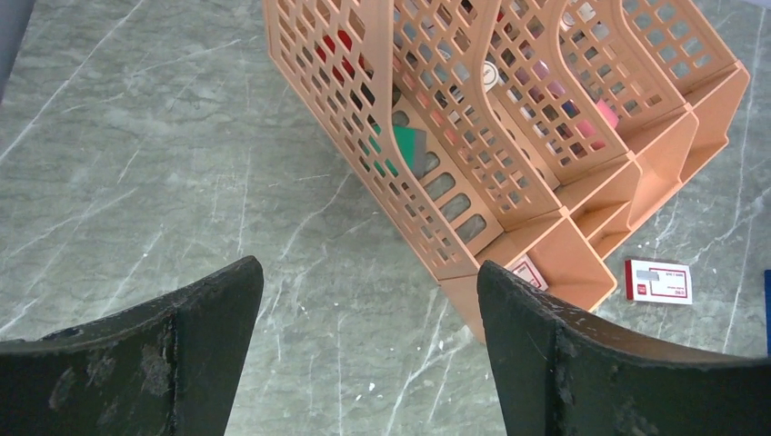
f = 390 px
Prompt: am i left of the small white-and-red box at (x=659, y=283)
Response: Yes

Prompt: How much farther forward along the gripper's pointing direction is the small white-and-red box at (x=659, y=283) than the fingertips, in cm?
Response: 11.3 cm

